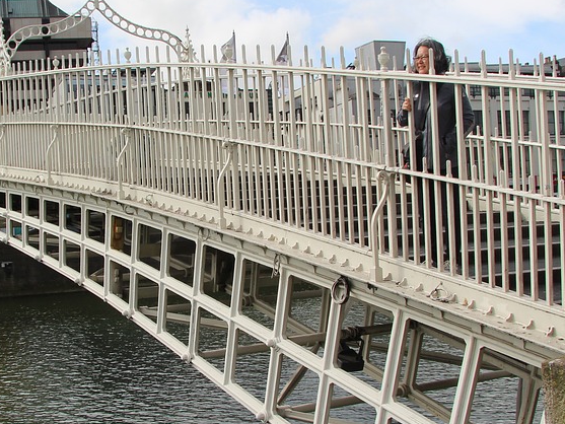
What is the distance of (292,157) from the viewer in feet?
25.9

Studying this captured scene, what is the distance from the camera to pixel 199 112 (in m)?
9.42

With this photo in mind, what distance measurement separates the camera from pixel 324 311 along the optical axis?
940 centimetres

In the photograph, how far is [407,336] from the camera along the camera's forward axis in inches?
286

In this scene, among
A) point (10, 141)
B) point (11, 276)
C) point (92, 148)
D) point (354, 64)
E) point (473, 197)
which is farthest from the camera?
point (11, 276)

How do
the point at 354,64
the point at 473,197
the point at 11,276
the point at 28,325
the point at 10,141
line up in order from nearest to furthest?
the point at 473,197
the point at 354,64
the point at 10,141
the point at 28,325
the point at 11,276

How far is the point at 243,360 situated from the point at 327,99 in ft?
43.2

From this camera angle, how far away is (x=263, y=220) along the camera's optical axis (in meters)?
8.27

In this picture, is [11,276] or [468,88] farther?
[11,276]

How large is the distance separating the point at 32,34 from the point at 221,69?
319 inches

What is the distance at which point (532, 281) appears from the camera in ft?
17.6

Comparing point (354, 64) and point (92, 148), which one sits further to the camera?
point (92, 148)

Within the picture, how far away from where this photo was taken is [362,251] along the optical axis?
6.96 meters

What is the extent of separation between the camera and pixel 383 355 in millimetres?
14505

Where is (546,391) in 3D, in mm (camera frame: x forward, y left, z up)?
(4235, -1059, -723)

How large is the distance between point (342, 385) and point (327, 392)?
0.77 ft

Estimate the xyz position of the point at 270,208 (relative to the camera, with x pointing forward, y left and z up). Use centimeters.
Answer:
(820, 10, 3)

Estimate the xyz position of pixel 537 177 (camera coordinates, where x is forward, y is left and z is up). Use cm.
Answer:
(591, -142, 19)

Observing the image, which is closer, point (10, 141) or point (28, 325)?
point (10, 141)

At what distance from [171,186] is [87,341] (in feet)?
48.2

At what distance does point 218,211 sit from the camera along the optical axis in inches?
348

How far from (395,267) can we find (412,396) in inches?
77.9

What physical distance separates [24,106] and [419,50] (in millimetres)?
9113
